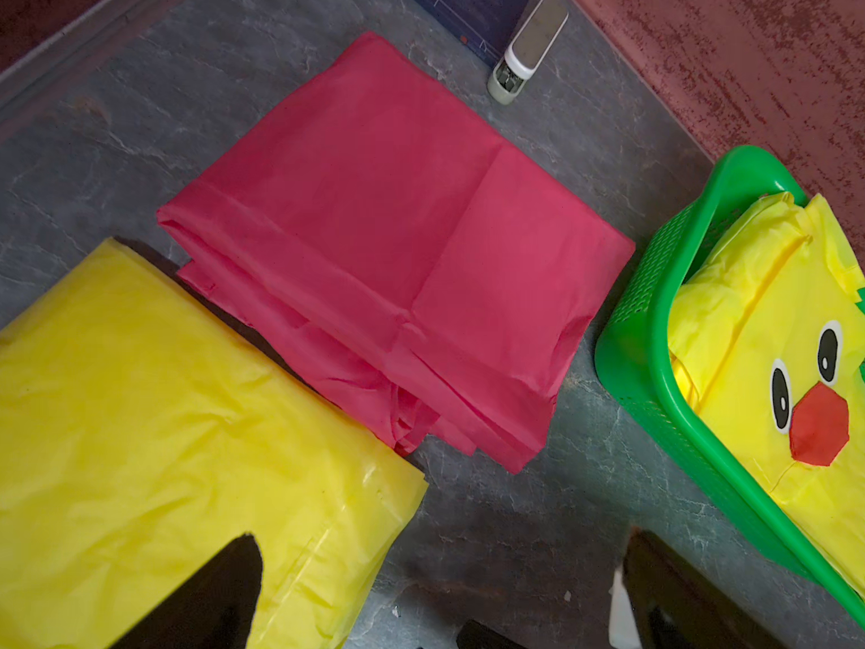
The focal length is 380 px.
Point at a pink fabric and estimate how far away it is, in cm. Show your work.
Location: (374, 230)
Edge pixels: (250, 132), (559, 385)
Size in the image = sqrt((559 - 250)**2 + (385 - 132)**2) = 399 px
Actual size ~ 25.7 cm
Distance = focal length * actual size / size in the image = 380 * 25.7 / 399 = 24.5 cm
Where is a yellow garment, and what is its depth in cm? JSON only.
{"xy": [117, 439], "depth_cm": 19.7}
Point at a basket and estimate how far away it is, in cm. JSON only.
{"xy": [634, 369], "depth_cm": 29.4}
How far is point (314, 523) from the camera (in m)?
0.226
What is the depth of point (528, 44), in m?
0.321
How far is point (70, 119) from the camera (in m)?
0.225
